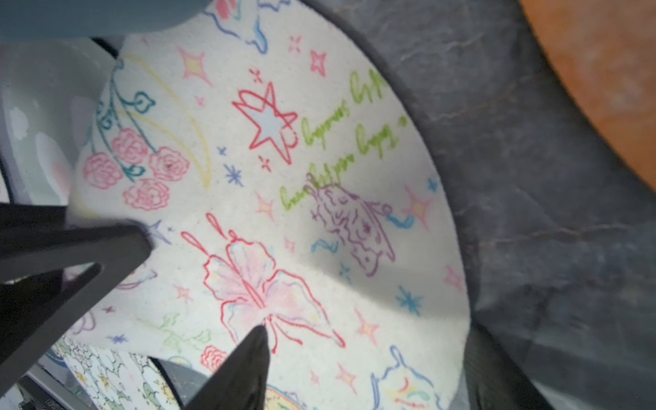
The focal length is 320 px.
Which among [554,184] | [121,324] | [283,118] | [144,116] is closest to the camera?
[554,184]

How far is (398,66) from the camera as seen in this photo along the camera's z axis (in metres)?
0.075

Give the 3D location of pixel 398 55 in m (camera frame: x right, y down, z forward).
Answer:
(0.018, -0.035, 0.074)

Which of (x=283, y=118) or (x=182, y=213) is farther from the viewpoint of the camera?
(x=182, y=213)

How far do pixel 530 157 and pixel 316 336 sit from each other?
3.68 inches

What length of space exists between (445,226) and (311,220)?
0.042 metres

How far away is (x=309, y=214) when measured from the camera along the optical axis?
0.104m

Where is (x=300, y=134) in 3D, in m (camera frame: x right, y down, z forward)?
(-0.008, -0.020, 0.095)

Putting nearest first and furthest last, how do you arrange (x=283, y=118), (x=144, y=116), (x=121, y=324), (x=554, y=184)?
1. (x=554, y=184)
2. (x=283, y=118)
3. (x=144, y=116)
4. (x=121, y=324)

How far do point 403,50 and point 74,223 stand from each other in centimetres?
13.7

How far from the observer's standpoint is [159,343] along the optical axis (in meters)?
0.167

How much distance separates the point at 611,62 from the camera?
0.050 m

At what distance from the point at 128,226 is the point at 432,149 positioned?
4.71 inches

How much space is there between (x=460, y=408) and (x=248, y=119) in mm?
112

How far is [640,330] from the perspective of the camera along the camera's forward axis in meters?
0.069

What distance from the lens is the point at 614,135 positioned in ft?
0.177

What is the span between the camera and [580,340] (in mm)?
77

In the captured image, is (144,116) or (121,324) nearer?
(144,116)

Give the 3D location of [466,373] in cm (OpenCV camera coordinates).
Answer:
(4.3, 4.7, 9.7)

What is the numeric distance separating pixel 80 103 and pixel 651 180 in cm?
21.3

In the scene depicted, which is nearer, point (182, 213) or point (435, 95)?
point (435, 95)

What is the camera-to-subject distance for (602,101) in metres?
0.053

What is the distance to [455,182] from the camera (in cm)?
7.9
